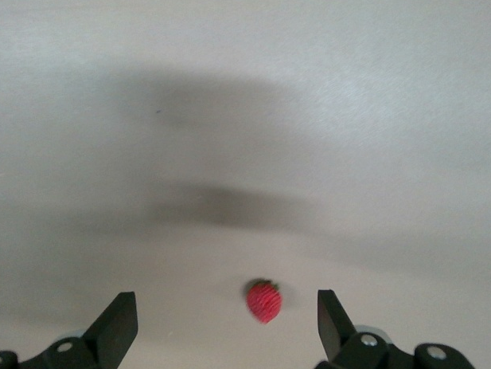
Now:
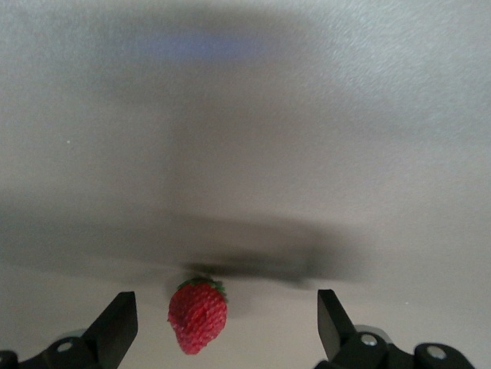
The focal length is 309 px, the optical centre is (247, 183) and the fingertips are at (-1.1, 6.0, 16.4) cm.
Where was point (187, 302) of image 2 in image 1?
[257, 297]
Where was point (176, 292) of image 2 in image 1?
[249, 290]
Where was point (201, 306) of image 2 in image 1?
[265, 298]
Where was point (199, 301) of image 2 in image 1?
[264, 295]
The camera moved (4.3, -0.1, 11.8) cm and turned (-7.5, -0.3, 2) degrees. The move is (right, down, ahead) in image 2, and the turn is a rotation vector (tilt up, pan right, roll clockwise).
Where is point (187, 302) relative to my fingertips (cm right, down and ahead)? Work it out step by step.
Match in image 1: (257, 297)
Lens distortion: small
Without the rotation = (257, 297) rotated by (7.5, 0.3, -2) degrees = (261, 253)
Parallax in x = 261 - 187 = 74 px
Pixels from centre = 261 - 247 = 14 px
Depth = (focal length × move right - pixels from centre × move ahead) / parallax = (309 × 4.3 - 14 × 11.8) / 74 = (1328.7 - 165.2) / 74 = 1163.5 / 74 = 15.7 cm
Right of the camera = (x - centre x) × depth / focal length = (187 - 247) × 15.7 / 309 = -3.0 cm
Down from the camera = (y - centre y) × depth / focal length = (302 - 183) × 15.7 / 309 = 6.0 cm
From the fingertips = (right, down, depth) - fingertips = (-3.0, 6.0, 15.7) - (-1.1, 6.0, 16.4) = (-1.9, 0.0, -0.7) cm
Would closing now pinch that exact spot? maybe
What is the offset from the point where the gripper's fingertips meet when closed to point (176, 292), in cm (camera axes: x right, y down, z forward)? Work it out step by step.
Match in image 1: (249, 290)
Lens distortion: small
Without the rotation = (249, 290) rotated by (7.5, 0.3, -2) degrees = (253, 246)
Parallax in x = 253 - 176 = 77 px
Pixels from centre = 253 - 247 = 6 px
Depth = (focal length × move right - pixels from centre × move ahead) / parallax = (309 × 4.3 - 6 × 11.8) / 77 = (1328.7 - 70.8) / 77 = 1257.9 / 77 = 16.3 cm
Right of the camera = (x - centre x) × depth / focal length = (176 - 247) × 16.3 / 309 = -3.7 cm
Down from the camera = (y - centre y) × depth / focal length = (292 - 183) × 16.3 / 309 = 5.7 cm
From the fingertips = (right, down, depth) - fingertips = (-3.7, 5.7, 16.3) - (-1.1, 6.0, 16.4) = (-2.6, -0.3, -0.1) cm
Would closing now pinch that exact spot? maybe
